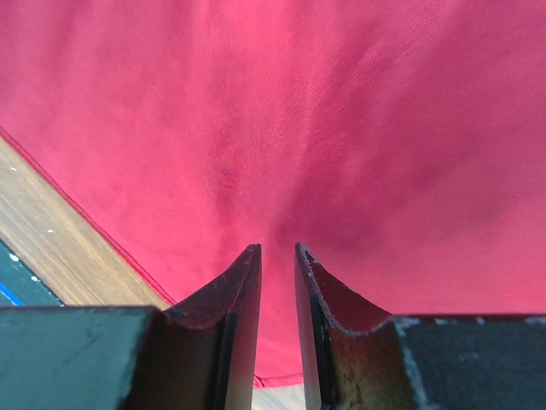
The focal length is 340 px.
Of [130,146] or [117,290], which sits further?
[117,290]

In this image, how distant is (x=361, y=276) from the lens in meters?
0.161

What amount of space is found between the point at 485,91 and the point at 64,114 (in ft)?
0.603

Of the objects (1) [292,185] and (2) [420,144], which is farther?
(1) [292,185]

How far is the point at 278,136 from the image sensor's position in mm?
134

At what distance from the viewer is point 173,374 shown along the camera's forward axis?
0.036m

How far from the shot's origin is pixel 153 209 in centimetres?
18.4

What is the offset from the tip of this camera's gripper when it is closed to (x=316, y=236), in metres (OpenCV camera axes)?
(0.019, -0.006, 0.007)

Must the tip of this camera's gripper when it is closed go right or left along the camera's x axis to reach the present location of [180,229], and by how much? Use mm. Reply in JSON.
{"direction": "left", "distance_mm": 54}

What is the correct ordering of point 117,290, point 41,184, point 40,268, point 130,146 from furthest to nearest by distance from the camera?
point 40,268 → point 117,290 → point 41,184 → point 130,146

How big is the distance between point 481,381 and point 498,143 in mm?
103

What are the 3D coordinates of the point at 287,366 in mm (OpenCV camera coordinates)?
(5, 107, 229)

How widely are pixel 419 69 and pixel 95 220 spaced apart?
19.7 cm

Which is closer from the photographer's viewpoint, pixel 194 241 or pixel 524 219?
pixel 524 219

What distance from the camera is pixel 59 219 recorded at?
0.223 metres

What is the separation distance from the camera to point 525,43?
93 millimetres

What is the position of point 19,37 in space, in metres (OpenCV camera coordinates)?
(-0.117, -0.078, 0.150)

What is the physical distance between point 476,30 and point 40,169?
227 mm

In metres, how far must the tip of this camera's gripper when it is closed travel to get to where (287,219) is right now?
0.016

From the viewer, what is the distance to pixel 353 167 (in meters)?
0.131

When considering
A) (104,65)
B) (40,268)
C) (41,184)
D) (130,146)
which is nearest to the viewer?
(104,65)

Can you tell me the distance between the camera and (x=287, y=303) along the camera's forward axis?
19.1cm

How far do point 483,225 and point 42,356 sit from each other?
13.8 centimetres

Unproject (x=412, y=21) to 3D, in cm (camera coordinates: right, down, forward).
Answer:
(3.9, -5.6, 9.8)

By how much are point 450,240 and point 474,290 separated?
29 millimetres

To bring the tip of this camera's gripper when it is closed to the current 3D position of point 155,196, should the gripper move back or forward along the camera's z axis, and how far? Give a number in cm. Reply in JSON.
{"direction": "forward", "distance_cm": 2.9}

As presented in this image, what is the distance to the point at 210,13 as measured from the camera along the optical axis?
116 millimetres
